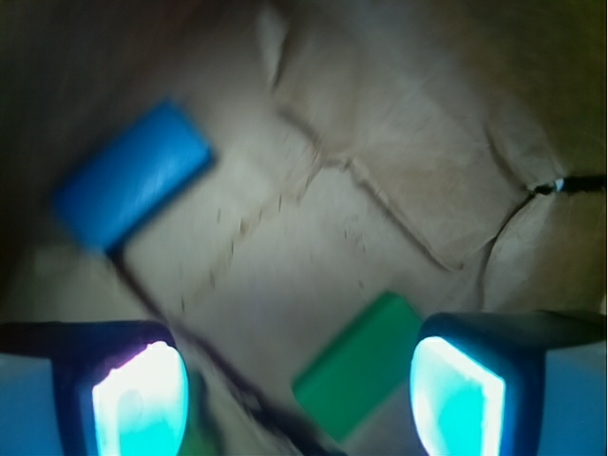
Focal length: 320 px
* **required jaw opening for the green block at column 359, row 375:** 34 mm
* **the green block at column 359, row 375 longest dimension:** 64 mm
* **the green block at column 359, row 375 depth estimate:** 134 mm
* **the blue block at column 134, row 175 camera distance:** 128 mm
